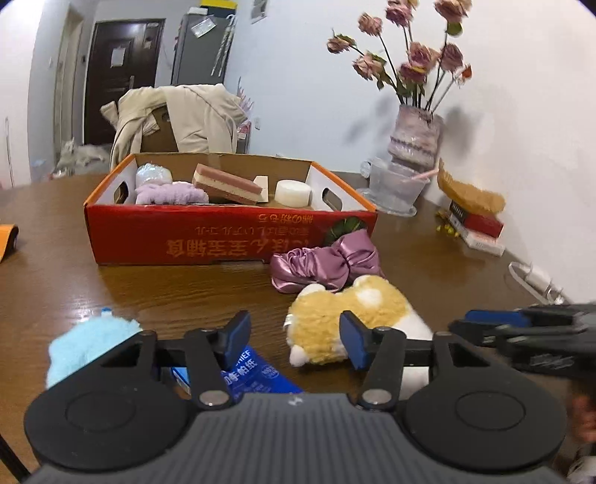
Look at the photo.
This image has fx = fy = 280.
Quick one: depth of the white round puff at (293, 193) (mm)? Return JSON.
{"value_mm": 455}
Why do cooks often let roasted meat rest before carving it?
Resting helps the meat keep more of its juices when it is cut.
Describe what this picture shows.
A dark gripper reaches over a brown table holding a plush toy, a shiny purple fabric item, a fuzzy light blue item, a blue packet, a red box of small items and a vase of flowers.
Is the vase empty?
No, there are dried-looking pink flowers in it.
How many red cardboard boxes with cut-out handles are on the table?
Just one.
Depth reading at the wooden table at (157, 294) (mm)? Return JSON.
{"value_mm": 233}
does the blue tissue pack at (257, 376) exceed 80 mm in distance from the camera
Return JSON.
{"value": true}
